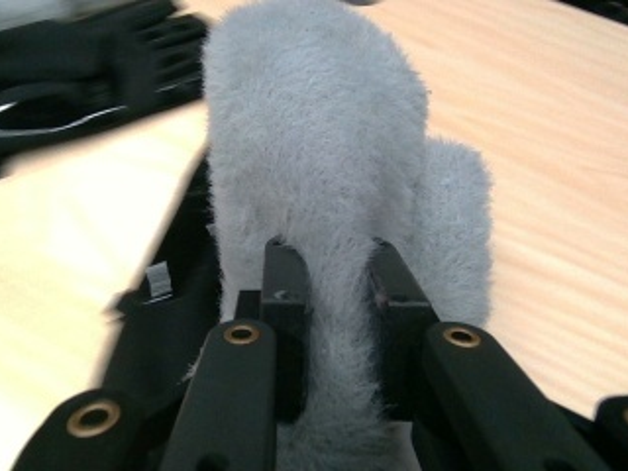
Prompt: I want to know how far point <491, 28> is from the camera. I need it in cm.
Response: 30.5

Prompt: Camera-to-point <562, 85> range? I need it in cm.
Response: 28.1

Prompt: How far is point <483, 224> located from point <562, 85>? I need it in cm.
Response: 20.4

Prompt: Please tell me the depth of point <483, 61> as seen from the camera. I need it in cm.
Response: 28.5

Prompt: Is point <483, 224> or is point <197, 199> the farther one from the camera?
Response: point <197, 199>

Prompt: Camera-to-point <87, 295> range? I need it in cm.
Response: 17.9

